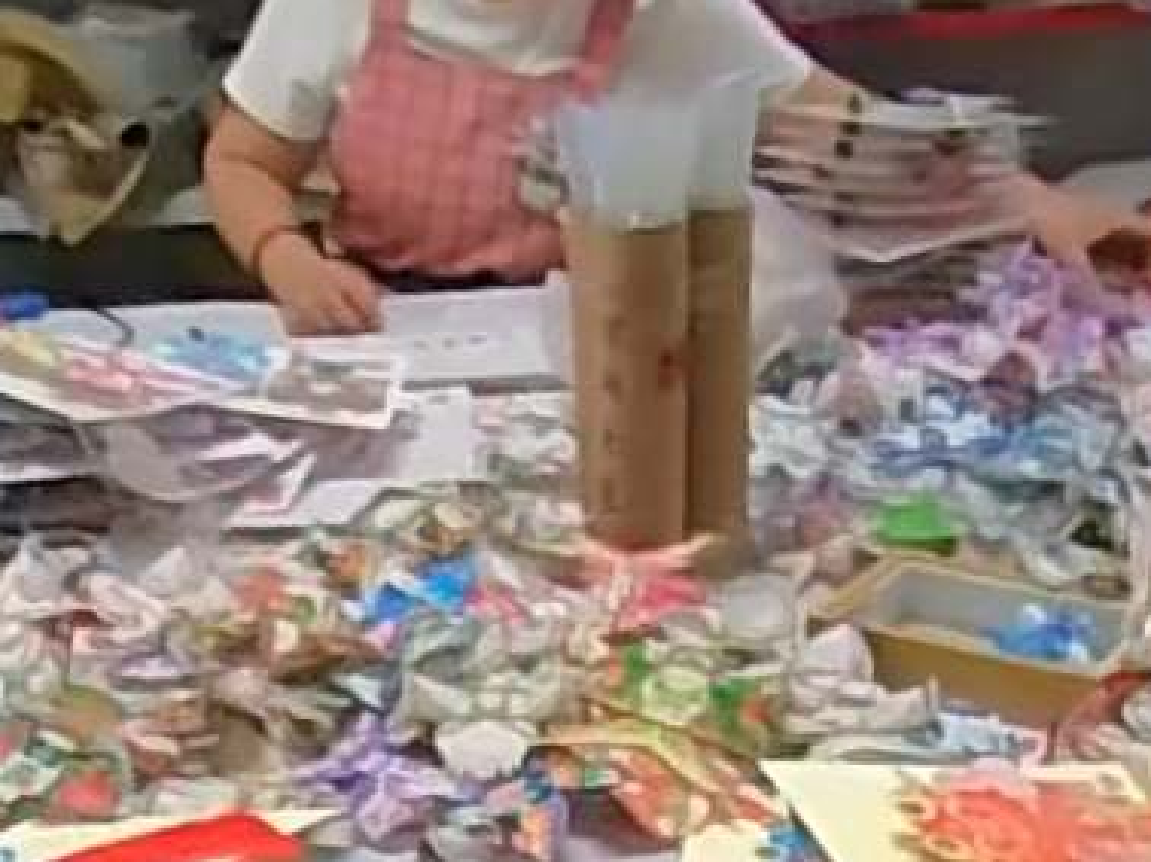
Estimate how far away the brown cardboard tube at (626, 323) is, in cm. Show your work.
Edges: (626, 96), (626, 550)
Physical size: about 27.4 cm
Size in pixels = 550 - 96 = 454 px
Focal length: about 1810 px
Distance = focal length * physical size / size in pixels = 1810 * 27.4 / 454 = 109.2 cm
